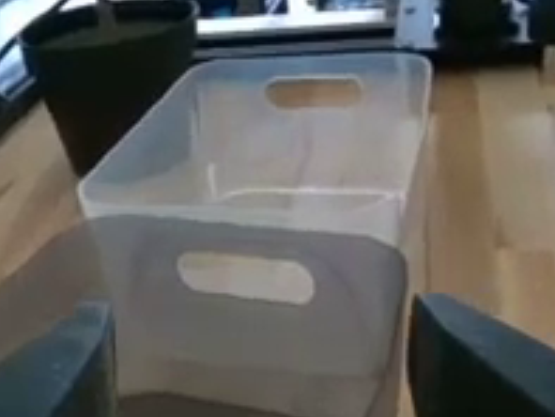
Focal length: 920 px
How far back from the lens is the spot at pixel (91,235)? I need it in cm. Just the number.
37.5
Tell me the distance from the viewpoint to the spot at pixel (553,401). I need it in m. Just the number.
0.079
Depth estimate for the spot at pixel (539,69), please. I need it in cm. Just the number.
72.6
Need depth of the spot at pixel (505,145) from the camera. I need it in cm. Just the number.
59.9
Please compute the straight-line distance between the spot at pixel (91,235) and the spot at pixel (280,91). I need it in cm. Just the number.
22.4
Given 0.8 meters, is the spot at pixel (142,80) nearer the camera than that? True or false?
true
